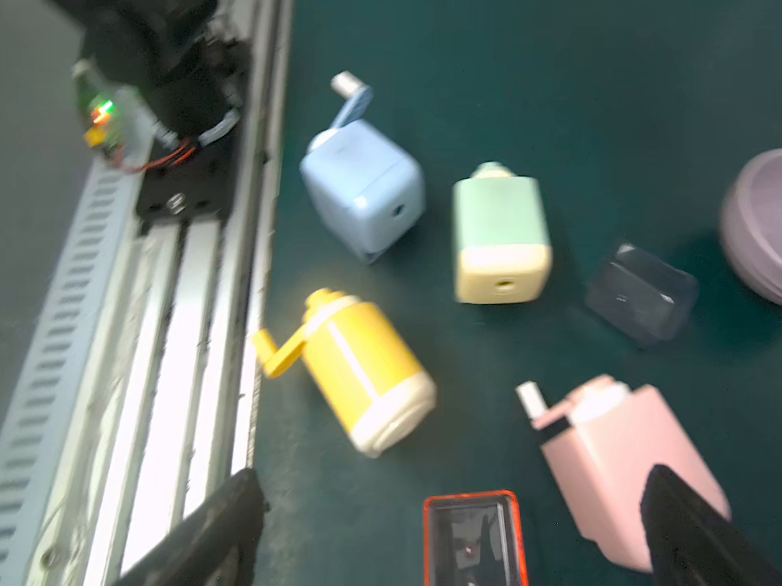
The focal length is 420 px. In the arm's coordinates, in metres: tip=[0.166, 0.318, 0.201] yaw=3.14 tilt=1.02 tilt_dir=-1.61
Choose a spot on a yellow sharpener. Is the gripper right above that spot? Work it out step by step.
Yellow sharpener: at (369, 375)
Spot straight below the gripper: (425, 516)
Gap right in the image ≈ -0.032 m
Gap up in the image ≈ 0.056 m
Image right, in the arm's axes = (cos(yaw), sin(yaw)) = (cos(3.14), sin(3.14)) = (-1.000, 0.002)
Image up, in the arm's axes = (-sin(yaw), cos(yaw)) = (-0.002, -1.000)
Move = gap right * image right + gap up * image up = -0.032 * (-1.000, 0.002) + 0.056 * (-0.002, -1.000) = (0.032, -0.056) m
New position = tip + move = (0.166, 0.318) + (0.032, -0.056) = (0.198, 0.262) m
Distance to move = sqrt(0.032^2 + (-0.056)^2) = 0.064 m
Lined up (within 0.02 m)? 0.064 >= 0.02, so no
